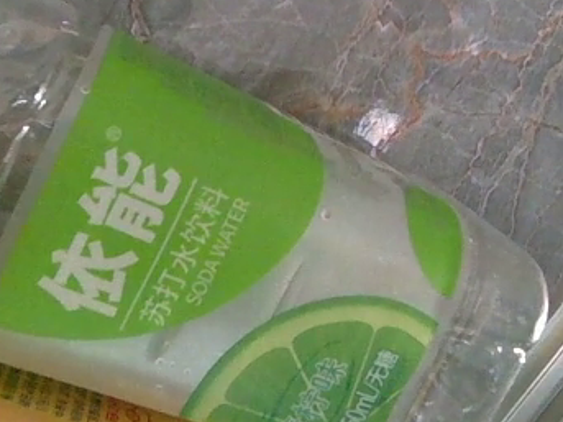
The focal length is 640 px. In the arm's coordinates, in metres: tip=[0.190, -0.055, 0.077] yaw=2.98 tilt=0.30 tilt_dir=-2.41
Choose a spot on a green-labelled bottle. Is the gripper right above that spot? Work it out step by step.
Green-labelled bottle: pixel (228, 248)
Where the gripper would land: (271, 324)
Offset right in the image ≈ -0.006 m
Offset up in the image ≈ 0.013 m
Image right, in the arm's axes = (cos(yaw), sin(yaw)) = (cos(2.98), sin(2.98)) = (-0.987, 0.161)
Image up, in the arm's axes = (-sin(yaw), cos(yaw)) = (-0.161, -0.987)
Move = offset right × image right + offset up × image up = -0.006 × (-0.987, 0.161) + 0.013 × (-0.161, -0.987) = (0.004, -0.014) m
Goal = tip + move = (0.190, -0.055) + (0.004, -0.014) = (0.194, -0.069) m
Distance to move = √(0.004² + (-0.014)²) = 0.015 m
Lined up (within 0.02 m)? 0.015 < 0.02, so yes
